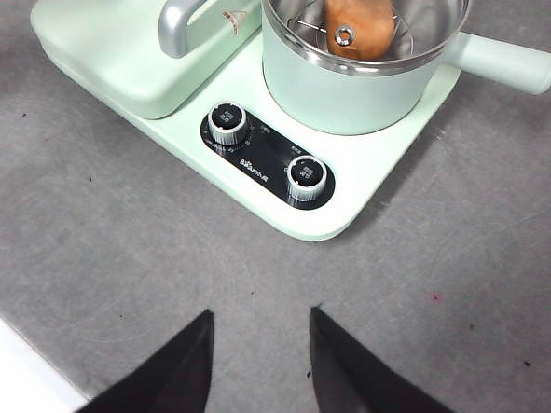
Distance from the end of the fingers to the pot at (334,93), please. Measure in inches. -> About 9.7 inches.
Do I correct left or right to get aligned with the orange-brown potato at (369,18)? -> Pretty sure it's right.
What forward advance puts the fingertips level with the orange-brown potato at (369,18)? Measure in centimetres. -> Roughly 24.4 centimetres ahead of the tips.
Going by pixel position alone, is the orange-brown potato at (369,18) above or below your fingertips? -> The orange-brown potato at (369,18) appears above the fingertips in the shot.
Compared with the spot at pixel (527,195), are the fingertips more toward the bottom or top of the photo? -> The fingertips are closer to the bottom edge than the spot at pixel (527,195).
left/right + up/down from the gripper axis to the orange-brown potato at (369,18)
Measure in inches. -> Shift 3.2 inches right and 3.9 inches up.
